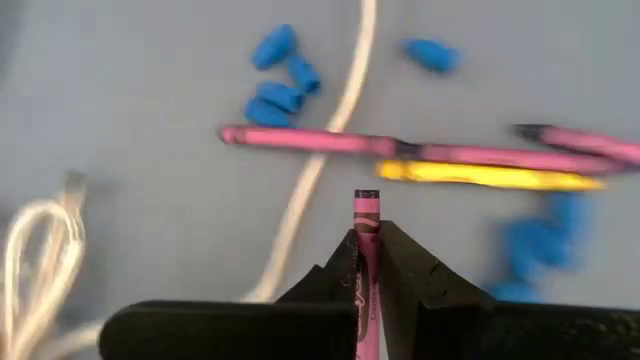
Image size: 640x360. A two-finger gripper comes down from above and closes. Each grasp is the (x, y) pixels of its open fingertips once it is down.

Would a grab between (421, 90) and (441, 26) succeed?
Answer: Yes

